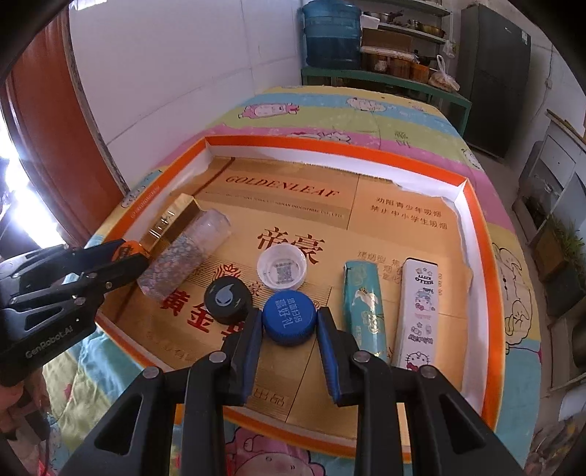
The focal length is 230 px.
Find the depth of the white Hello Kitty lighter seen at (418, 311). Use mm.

Around 113 mm.

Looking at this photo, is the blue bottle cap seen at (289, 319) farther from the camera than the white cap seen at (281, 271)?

no

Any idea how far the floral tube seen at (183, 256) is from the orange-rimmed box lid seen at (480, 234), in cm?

My estimate is 22.1 cm.

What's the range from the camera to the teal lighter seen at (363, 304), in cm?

Around 11.8 cm.

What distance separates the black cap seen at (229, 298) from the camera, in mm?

Somewhere near 127 mm.

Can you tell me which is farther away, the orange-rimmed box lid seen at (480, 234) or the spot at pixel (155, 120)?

That would be the spot at pixel (155, 120).

